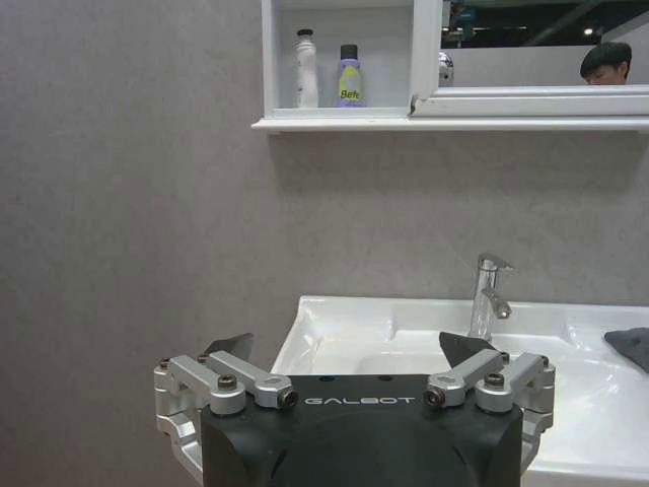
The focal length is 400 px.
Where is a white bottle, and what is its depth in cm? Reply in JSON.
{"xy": [307, 66], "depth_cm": 75.1}
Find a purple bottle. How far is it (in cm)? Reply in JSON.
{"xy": [350, 80], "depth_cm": 74.3}
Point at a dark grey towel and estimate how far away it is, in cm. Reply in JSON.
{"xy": [632, 344], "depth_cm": 76.0}
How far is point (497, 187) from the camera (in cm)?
83.2
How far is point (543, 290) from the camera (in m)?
0.87
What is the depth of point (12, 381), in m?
1.07
